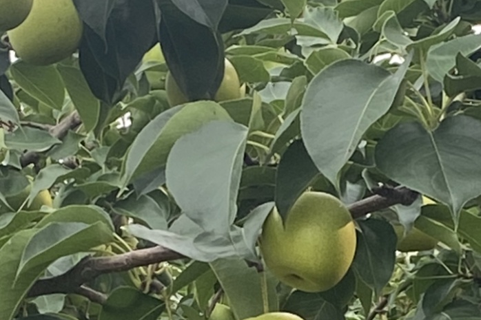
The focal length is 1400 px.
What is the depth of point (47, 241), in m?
0.94
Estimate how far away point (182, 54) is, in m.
1.07
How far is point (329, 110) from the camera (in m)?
0.88
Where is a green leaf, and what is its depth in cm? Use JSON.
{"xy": [344, 118], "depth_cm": 87.2}
